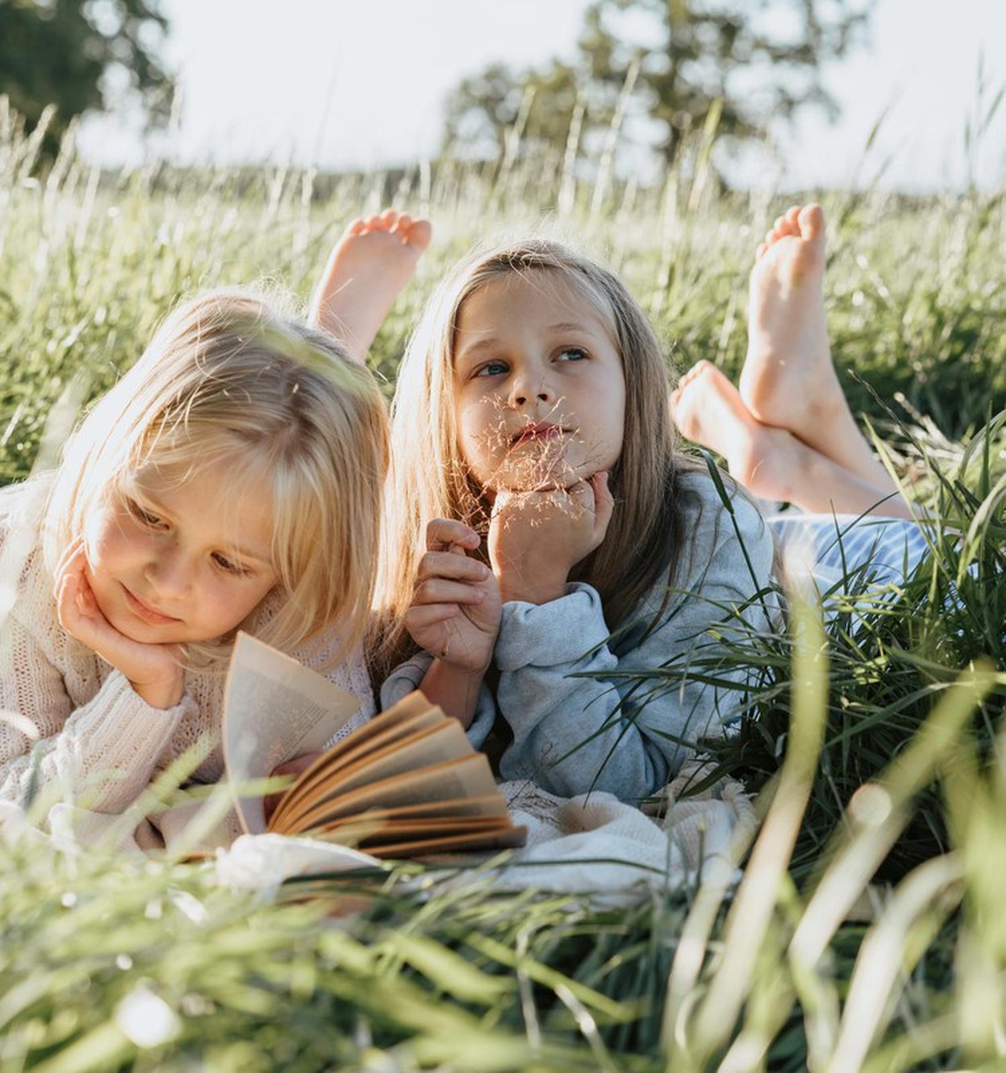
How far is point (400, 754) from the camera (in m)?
1.500
